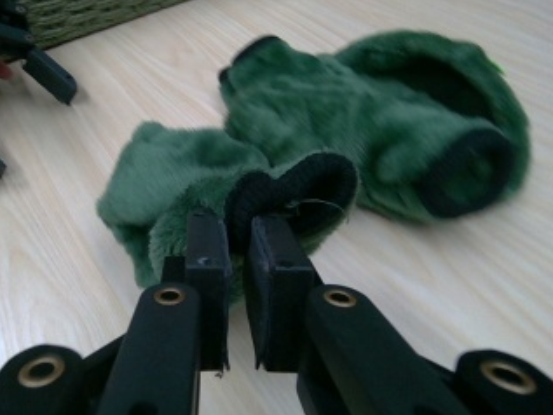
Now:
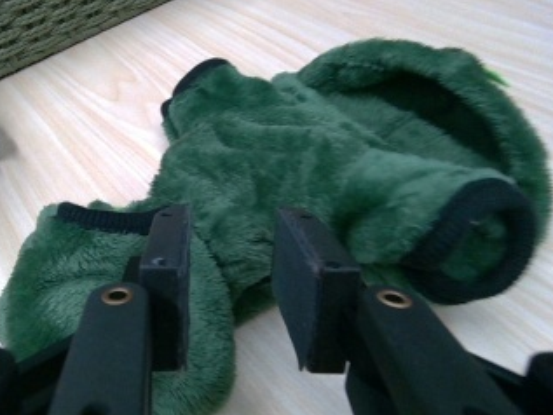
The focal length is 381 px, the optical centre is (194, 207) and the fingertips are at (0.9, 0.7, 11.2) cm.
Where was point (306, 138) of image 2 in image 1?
[348, 92]
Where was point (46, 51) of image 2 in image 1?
[114, 20]
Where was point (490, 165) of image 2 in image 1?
[487, 121]
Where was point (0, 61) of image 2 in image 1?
[75, 25]
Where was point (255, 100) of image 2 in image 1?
[304, 68]
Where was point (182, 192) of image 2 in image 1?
[247, 127]
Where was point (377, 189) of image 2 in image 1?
[405, 125]
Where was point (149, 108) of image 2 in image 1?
[203, 75]
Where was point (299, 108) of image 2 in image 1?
[338, 78]
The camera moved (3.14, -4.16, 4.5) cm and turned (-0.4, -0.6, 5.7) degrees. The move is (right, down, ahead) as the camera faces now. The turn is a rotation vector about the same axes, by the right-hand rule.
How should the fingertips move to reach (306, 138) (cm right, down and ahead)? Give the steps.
Match in image 1: (348, 92)
Lens distortion: small
With the camera's turn undone = (348, 92) rotated by (0.4, 0.6, -5.7) degrees = (341, 74)
Disparity in y = 74 - 138 = -64 px
Pixels from centre = 74 - 207 = -133 px
Depth = (focal length × move down - pixels from centre × move ahead) / disparity = (381 × (-4.16) - (-133) × 4.5) / (-64) = (-1584.96 - (-598.5)) / (-64) = -986.46 / (-64) = 15.4 cm
Right of the camera = (x - centre x) × depth / focal length = (306 - 194) × 15.4 / 381 = 4.5 cm
Down from the camera = (y - centre y) × depth / focal length = (138 - 207) × 15.4 / 381 = -2.8 cm
Offset = (right, down, depth) - fingertips = (4.5, -2.8, 15.4) - (0.9, 0.7, 11.2) = (3.6, -3.5, 4.2) cm
Is that point where the fingertips would close? no
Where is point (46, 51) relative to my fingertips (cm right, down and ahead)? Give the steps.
Match in image 1: (114, 20)
Lens distortion: small
With the camera's turn undone = (114, 20) rotated by (0.4, 0.6, -5.7) degrees = (100, 26)
Disparity in x = 100 - 46 = 54 px
Pixels from centre = 100 - 194 = -94 px
Depth = (focal length × move right - pixels from centre × move ahead) / disparity = (381 × 3.14 - (-94) × 4.5) / 54 = (1196.34 - (-423)) / 54 = 1619.34 / 54 = 30.0 cm
Right of the camera ≈ -11.8 cm
Down from the camera ≈ -12.4 cm
Offset = (right, down, depth) - fingertips = (-11.8, -12.4, 30.0) - (0.9, 0.7, 11.2) = (-12.7, -13.1, 18.8) cm
Is that point where the fingertips would close? no
